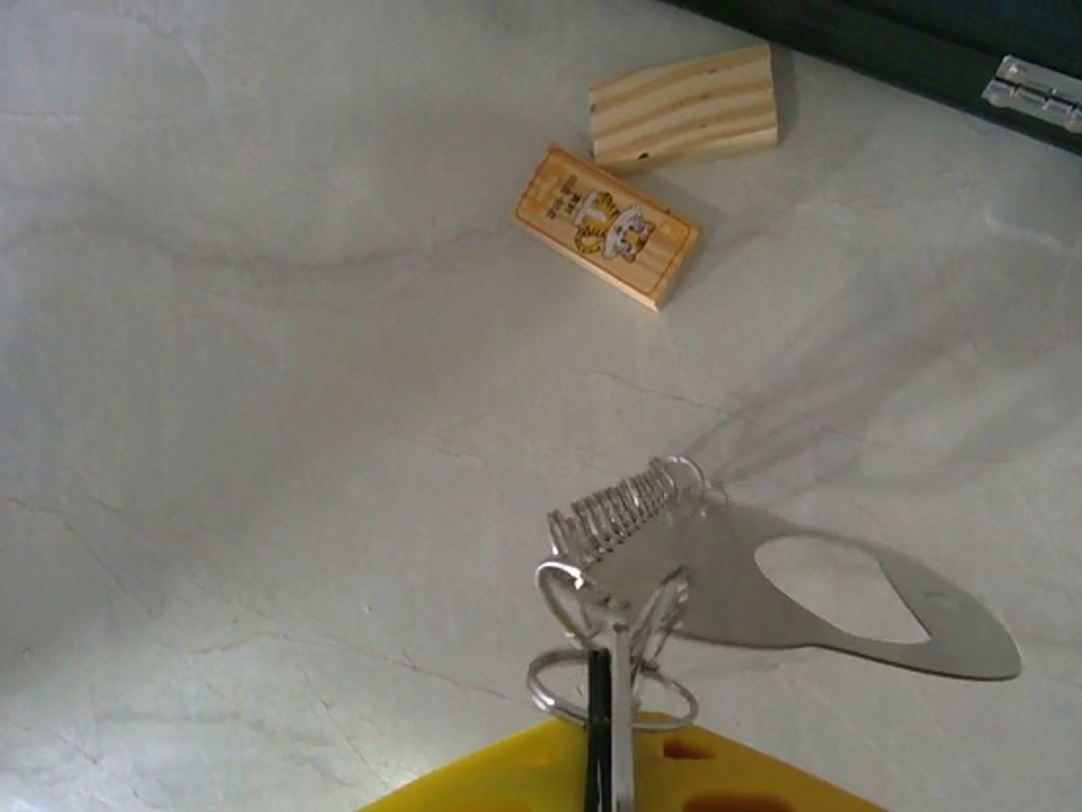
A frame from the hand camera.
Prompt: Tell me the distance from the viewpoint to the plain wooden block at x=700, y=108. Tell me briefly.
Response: The camera is 24.7 cm from the plain wooden block at x=700, y=108.

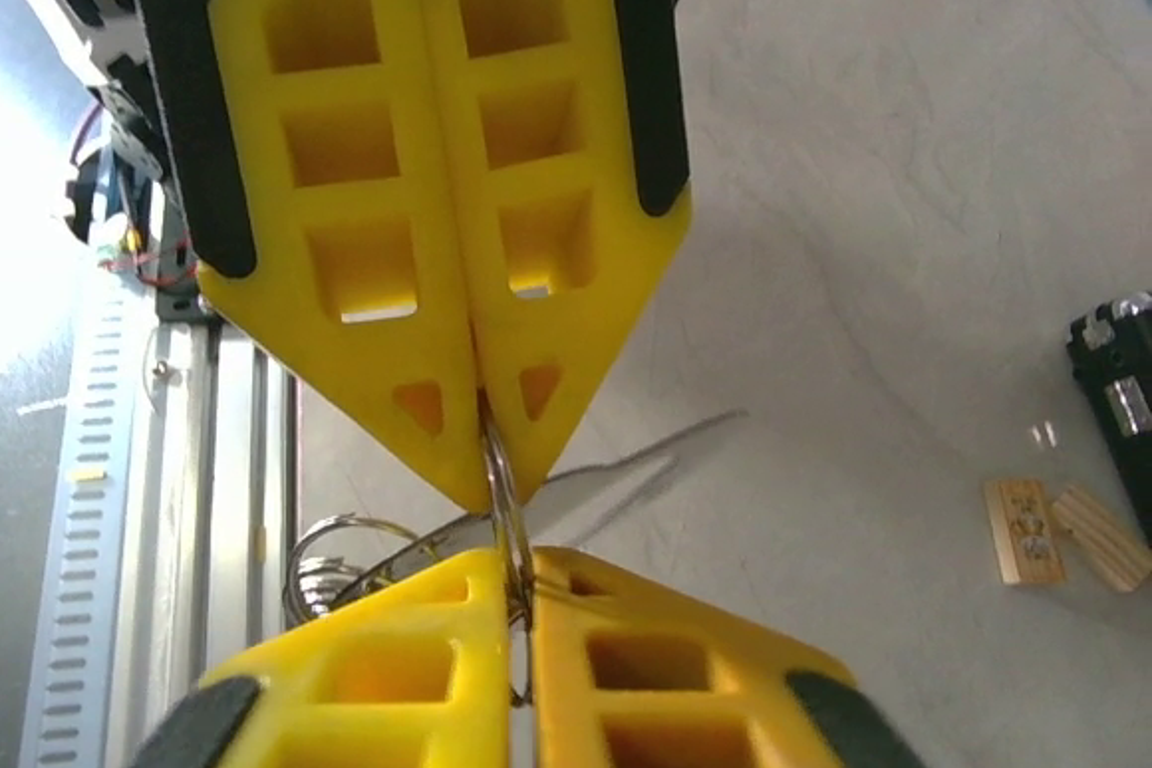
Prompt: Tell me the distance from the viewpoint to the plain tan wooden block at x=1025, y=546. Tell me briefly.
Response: The camera is 45.3 cm from the plain tan wooden block at x=1025, y=546.

